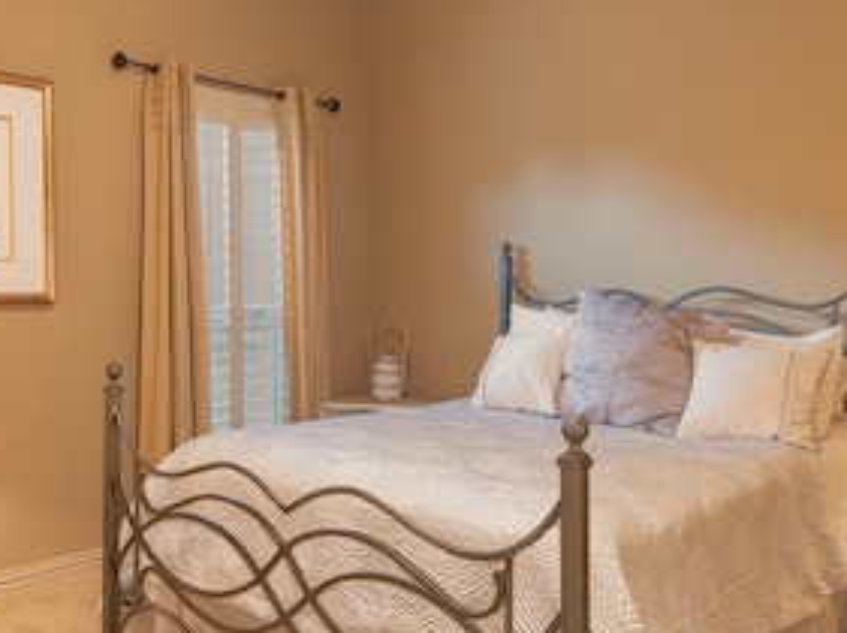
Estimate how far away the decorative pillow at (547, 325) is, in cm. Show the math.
Edge pixels: (511, 318), (574, 324)
True span ≈ 27.7 cm
Span in the image = sqrt((574 - 511)^2 + (324 - 318)^2) = 63 px
Focal length ≈ 850 px
Distance = focal length * true span / span in the image = 850 * 27.7 / 63 = 373.7 cm
